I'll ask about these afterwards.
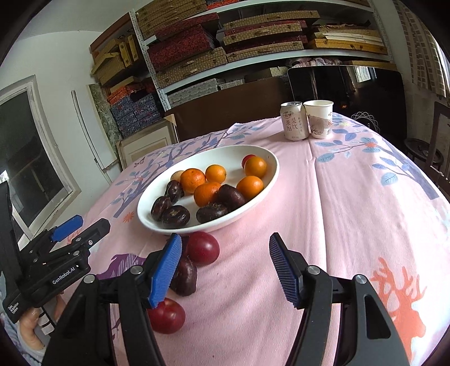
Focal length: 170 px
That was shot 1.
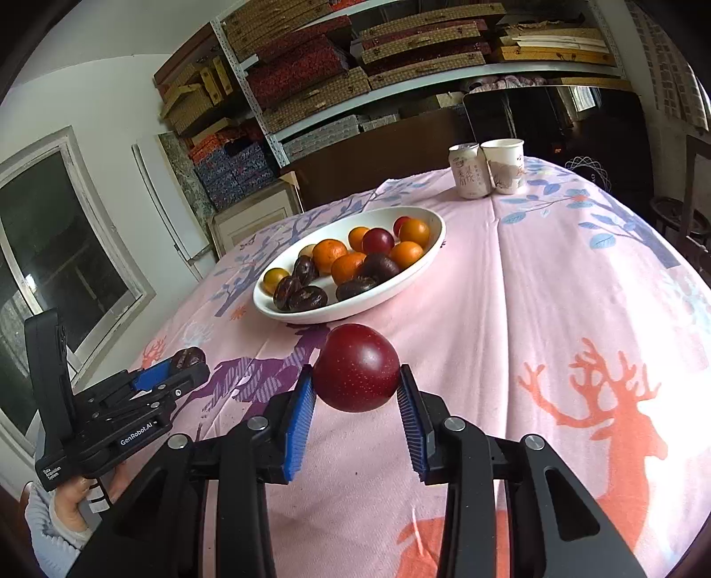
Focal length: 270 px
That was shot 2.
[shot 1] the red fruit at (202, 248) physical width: 37 mm
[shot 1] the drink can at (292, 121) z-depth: 356 mm
